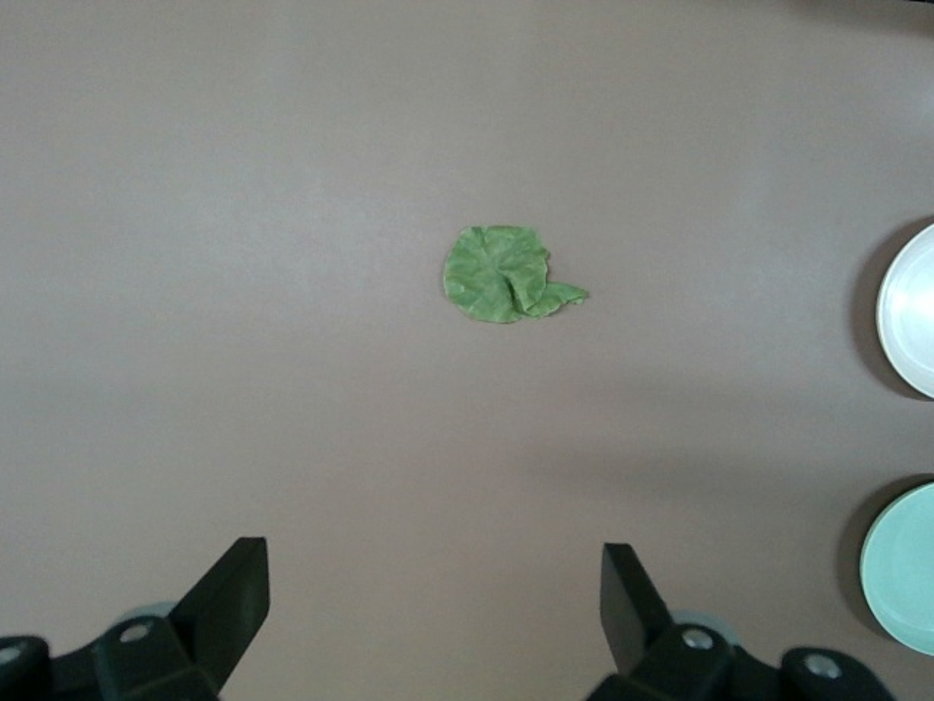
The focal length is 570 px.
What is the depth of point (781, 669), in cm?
10.1
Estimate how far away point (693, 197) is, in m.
0.594
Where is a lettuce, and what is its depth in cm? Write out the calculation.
Location: (502, 275)
Edge pixels: (514, 227), (514, 320)
Size in the image = 320 − 227 = 93 px
True size ≈ 9.9 cm
Distance from the camera = focal length × true size / size in the image = 570 × 9.9 / 93 = 60.7 cm
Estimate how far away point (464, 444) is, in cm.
63.1
